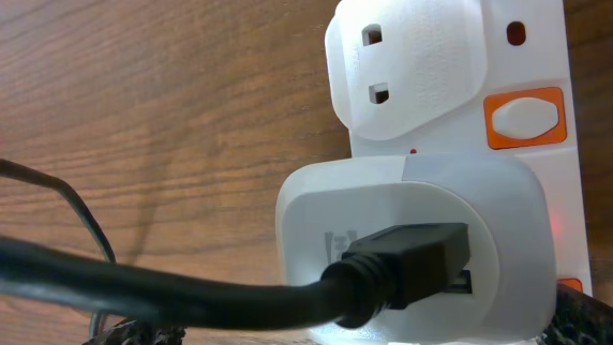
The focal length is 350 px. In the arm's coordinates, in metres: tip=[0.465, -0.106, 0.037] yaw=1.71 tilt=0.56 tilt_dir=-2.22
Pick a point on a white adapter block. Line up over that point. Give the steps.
White adapter block: at (348, 197)
Going straight down, the gripper lands at: (338, 318)
Offset right in the image: about 0.007 m
Offset up in the image: about 0.034 m
Image right, in the arm's axes = (cos(yaw), sin(yaw)) = (cos(1.71), sin(1.71)) = (-0.139, 0.990)
Image up, in the arm's axes = (-sin(yaw), cos(yaw)) = (-0.990, -0.139)
Move = offset right * image right + offset up * image up = 0.007 * (-0.139, 0.990) + 0.034 * (-0.990, -0.139) = (-0.035, 0.002) m
Target = tip + move = (0.465, -0.106) + (-0.035, 0.002) = (0.430, -0.104) m
Length of the move = sqrt((-0.035)^2 + 0.002^2) = 0.035 m
Lined up before moving (within 0.02 m)? 0.035 >= 0.02, so no
